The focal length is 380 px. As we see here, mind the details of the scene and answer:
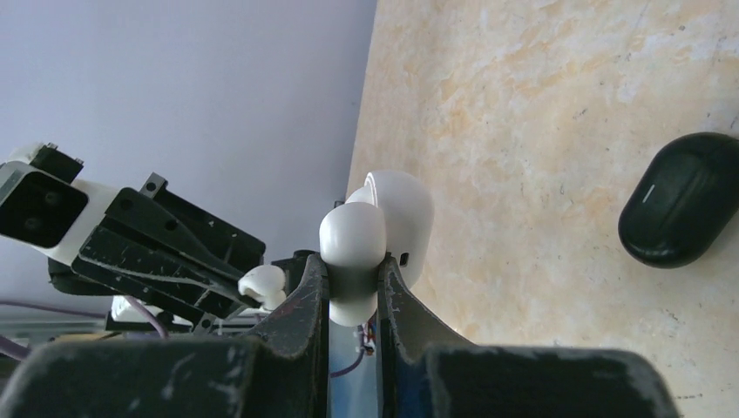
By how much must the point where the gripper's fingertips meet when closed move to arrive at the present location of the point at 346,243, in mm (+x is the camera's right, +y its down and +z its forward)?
(-4, -9, -14)

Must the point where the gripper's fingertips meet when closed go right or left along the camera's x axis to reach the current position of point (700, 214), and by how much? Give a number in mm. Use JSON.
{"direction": "right", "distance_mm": 149}

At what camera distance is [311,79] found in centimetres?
72.9

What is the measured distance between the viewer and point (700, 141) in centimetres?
16.7

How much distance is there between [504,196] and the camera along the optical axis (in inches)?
12.48

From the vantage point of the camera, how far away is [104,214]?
0.799 ft

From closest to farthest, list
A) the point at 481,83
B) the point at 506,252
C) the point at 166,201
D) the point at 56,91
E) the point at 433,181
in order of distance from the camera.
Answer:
the point at 166,201
the point at 506,252
the point at 481,83
the point at 433,181
the point at 56,91

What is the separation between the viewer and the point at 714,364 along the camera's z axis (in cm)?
17.2

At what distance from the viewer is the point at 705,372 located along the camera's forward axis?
0.572 ft

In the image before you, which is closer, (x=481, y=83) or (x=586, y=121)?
(x=586, y=121)

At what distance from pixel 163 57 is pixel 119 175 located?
0.229 meters

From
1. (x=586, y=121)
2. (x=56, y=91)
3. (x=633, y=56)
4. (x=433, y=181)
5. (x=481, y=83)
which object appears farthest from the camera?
(x=56, y=91)

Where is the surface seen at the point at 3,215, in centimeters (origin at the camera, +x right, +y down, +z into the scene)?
(-20.7, 0.2, 21.1)

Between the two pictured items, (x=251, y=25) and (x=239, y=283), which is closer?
(x=239, y=283)

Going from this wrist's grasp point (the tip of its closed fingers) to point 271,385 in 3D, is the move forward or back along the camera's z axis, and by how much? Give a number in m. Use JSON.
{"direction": "back", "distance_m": 0.117}

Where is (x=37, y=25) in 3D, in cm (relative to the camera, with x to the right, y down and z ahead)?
(-52.3, -29.2, 58.7)

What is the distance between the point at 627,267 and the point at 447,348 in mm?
227

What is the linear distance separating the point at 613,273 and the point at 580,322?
0.040 metres

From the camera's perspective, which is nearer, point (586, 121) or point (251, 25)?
point (586, 121)

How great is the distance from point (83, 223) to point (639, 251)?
0.322 meters

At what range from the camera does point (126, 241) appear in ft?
0.751

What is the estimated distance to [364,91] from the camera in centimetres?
70.1

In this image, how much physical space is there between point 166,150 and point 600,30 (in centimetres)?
69.6

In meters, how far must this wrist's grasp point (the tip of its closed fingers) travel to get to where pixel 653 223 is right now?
0.143

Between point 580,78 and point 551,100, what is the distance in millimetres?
26

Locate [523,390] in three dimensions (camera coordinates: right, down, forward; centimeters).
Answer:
(1.3, 1.5, 3.2)

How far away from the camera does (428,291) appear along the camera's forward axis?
426mm
